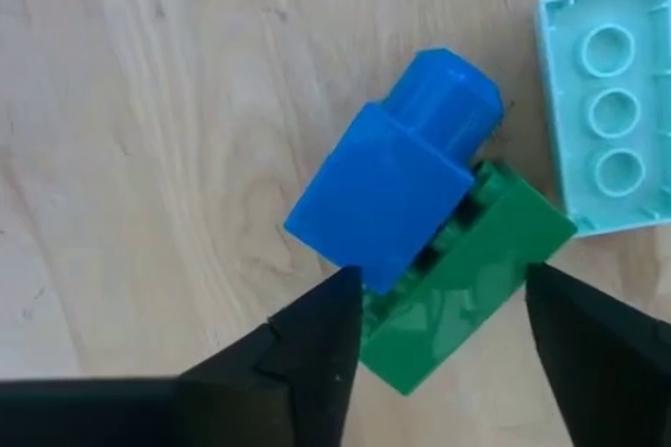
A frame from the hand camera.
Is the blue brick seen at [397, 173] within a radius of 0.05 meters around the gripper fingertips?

Yes.

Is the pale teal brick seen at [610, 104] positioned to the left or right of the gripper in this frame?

right

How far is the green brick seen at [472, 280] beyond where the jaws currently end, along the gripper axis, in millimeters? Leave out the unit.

7

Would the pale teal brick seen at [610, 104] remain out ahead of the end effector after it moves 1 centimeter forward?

Yes.

